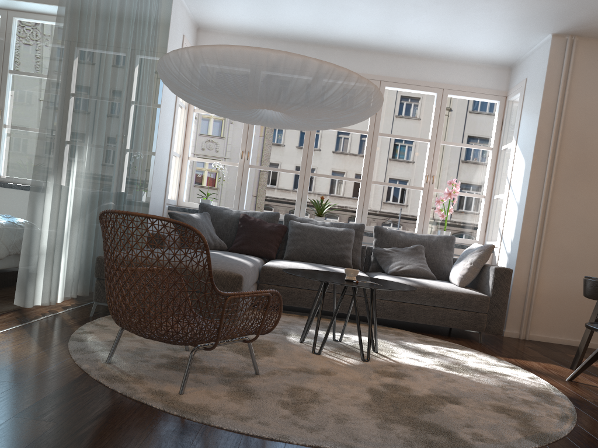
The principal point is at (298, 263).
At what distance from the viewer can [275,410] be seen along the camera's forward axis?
6.76 ft

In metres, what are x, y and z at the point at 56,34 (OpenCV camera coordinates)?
(-1.34, -1.27, 2.86)

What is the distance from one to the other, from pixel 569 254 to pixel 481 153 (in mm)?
51638

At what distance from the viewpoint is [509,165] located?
5.27 meters

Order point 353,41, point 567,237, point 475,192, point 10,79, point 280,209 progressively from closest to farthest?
point 10,79 → point 567,237 → point 353,41 → point 475,192 → point 280,209

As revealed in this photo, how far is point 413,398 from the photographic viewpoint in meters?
2.47

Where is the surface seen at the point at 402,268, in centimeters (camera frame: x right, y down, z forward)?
(94, 5, 471)

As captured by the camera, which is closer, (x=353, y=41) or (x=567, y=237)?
(x=567, y=237)

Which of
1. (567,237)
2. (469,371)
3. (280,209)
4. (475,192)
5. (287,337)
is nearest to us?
(469,371)

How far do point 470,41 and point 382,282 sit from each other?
10.3 feet

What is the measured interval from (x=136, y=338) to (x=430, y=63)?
14.6ft

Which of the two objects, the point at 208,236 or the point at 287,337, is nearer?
the point at 287,337

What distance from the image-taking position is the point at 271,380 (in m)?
2.45

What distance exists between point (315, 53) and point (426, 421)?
181 inches

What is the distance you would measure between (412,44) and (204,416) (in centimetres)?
469

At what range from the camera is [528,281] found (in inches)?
188

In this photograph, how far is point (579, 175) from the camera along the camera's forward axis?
4736mm

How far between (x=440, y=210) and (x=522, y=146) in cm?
105

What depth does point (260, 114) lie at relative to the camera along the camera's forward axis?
350cm

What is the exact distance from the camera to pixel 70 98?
10.2 ft

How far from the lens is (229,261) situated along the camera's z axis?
3.79 m

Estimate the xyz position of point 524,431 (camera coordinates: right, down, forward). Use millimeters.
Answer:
(958, 718, 2197)

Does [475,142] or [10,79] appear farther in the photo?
[475,142]
